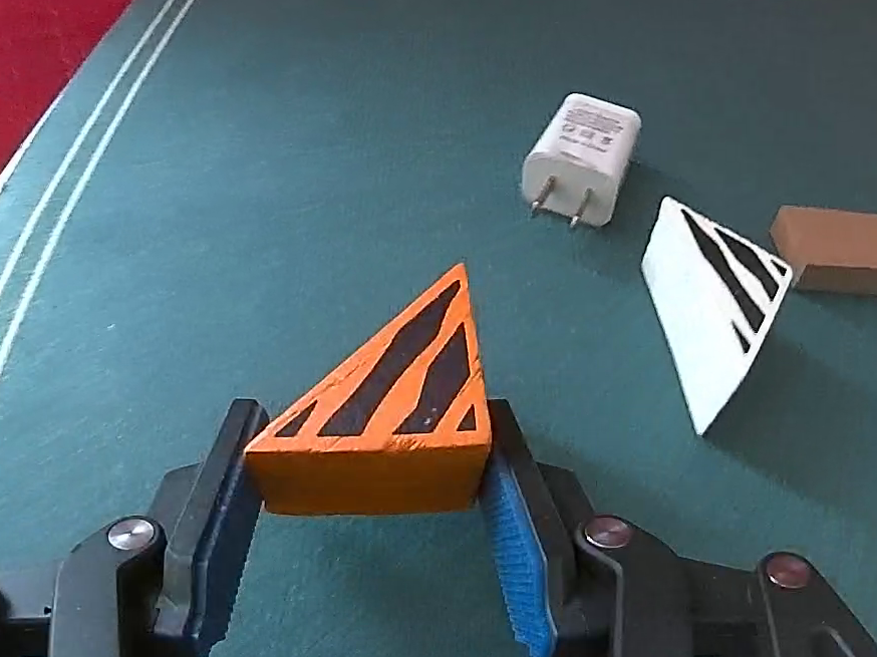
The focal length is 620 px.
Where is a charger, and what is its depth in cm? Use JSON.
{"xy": [575, 168], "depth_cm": 17.7}
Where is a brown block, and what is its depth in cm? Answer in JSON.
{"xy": [832, 249], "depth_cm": 15.7}
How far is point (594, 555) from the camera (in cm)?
7.3
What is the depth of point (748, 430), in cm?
13.5
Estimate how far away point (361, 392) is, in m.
0.105
